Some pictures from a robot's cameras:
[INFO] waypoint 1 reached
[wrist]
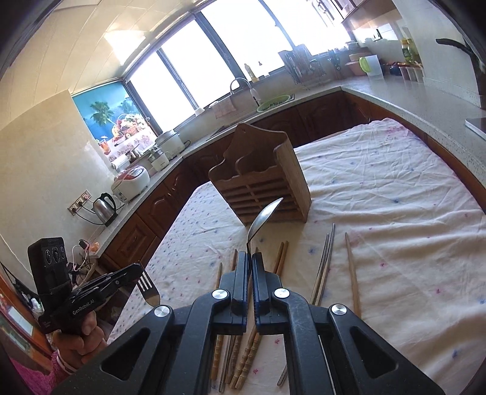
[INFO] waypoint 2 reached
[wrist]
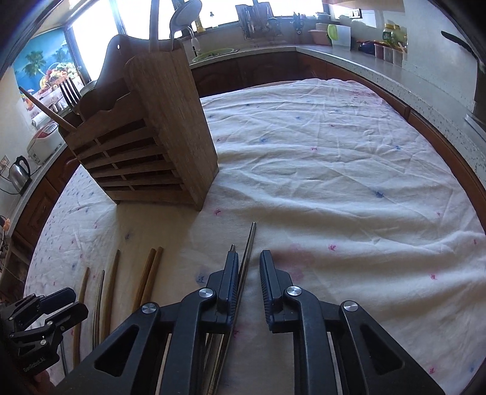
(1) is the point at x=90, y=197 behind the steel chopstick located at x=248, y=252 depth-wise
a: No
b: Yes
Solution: b
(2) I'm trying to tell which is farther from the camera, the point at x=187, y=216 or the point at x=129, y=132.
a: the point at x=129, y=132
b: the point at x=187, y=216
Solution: b
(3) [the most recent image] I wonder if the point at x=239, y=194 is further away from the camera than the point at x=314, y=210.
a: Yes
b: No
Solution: a
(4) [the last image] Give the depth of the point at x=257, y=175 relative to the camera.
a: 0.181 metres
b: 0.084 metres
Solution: a
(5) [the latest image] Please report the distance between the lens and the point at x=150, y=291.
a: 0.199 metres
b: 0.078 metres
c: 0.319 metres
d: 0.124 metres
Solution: d
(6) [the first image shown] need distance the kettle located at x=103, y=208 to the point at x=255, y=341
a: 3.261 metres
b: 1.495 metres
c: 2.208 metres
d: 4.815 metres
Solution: b
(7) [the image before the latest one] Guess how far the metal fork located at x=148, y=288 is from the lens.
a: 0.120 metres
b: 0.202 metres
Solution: b
